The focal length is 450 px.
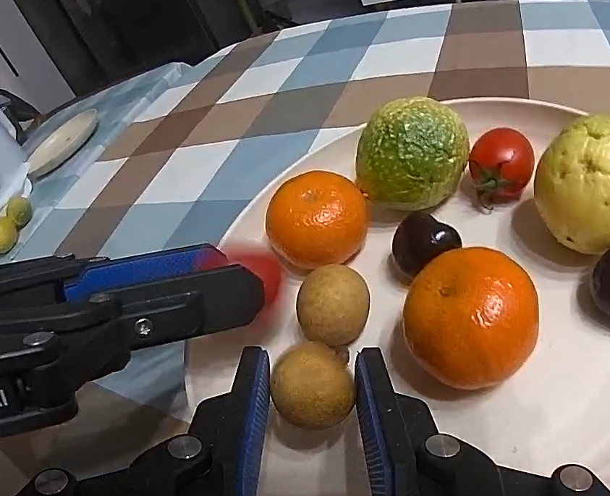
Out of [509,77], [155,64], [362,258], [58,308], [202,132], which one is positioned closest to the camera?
[58,308]

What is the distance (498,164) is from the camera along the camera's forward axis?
0.17m

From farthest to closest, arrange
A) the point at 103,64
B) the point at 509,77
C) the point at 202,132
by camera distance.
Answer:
1. the point at 103,64
2. the point at 202,132
3. the point at 509,77

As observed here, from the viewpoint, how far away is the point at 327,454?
0.436ft

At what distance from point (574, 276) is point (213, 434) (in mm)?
133

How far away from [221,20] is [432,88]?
6.353ft

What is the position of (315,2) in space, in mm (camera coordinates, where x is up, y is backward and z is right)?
(1223, -1980, 51)

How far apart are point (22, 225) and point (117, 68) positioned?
6.858 feet

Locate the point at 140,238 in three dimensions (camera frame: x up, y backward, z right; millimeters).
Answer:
(6, -277, -107)

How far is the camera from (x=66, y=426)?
0.19 metres

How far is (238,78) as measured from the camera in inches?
16.12

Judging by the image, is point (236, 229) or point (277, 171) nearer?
point (236, 229)

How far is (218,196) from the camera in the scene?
27.3cm

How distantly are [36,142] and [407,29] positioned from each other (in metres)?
1.06

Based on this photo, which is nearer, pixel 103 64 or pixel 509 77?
pixel 509 77

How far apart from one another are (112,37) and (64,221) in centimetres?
229.4

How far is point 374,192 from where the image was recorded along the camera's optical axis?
18.2 cm

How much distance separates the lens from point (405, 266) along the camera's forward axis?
0.533ft

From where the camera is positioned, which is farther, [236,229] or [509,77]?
[509,77]

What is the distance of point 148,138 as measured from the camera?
39.3cm

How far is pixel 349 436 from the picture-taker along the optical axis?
13.6cm

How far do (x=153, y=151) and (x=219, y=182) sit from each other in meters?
0.12

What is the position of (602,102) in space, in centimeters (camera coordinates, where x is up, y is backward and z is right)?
(8.4, -20.3, 17.0)
